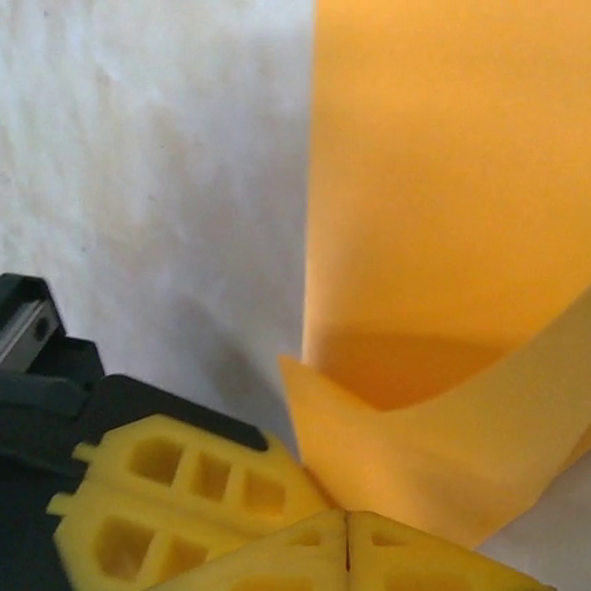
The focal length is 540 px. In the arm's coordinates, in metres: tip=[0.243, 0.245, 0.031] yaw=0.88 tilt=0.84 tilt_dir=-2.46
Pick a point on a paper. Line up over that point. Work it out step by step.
Paper: pixel (543, 219)
Where the gripper would land: (407, 501)
Error right in the picture ≈ 0.019 m
Error up in the picture ≈ 0.055 m
Picture right, in the arm's axes = (cos(yaw), sin(yaw)) = (cos(0.88), sin(0.88)) = (0.637, 0.771)
Picture up, in the arm's axes = (-sin(yaw), cos(yaw)) = (-0.771, 0.637)
Move = error right * picture right + error up * picture up = 0.019 * (0.637, 0.771) + 0.055 * (-0.771, 0.637) = (-0.030, 0.050) m
New position = tip + move = (0.243, 0.245) + (-0.030, 0.050) = (0.213, 0.295) m
Distance to move = sqrt((-0.030)^2 + 0.050^2) = 0.058 m
Lined up to begin with (within 0.02 m)? 0.058 >= 0.02, so no
